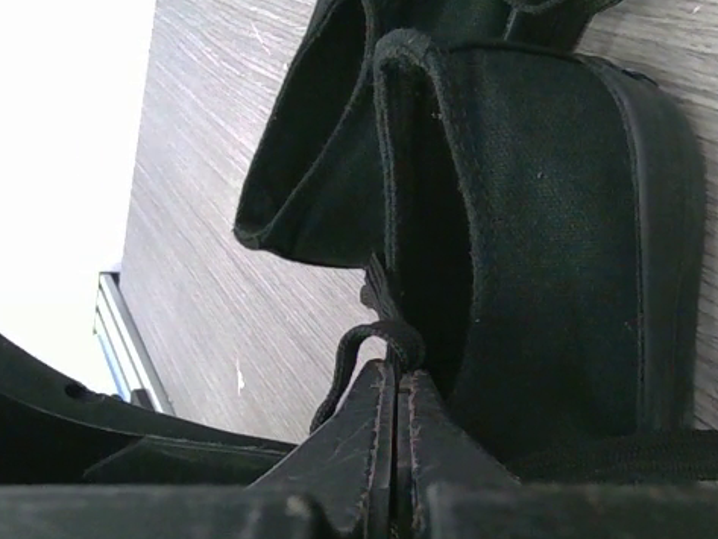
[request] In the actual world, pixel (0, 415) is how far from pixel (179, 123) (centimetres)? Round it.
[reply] ~40 centimeters
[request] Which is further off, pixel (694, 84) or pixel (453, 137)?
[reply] pixel (694, 84)
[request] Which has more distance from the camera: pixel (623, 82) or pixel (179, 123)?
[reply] pixel (179, 123)
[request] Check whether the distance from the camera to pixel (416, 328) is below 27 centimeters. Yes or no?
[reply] yes
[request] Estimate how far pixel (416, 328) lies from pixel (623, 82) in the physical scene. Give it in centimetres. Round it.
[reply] ~8 centimeters
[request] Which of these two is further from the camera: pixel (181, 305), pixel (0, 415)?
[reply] pixel (181, 305)
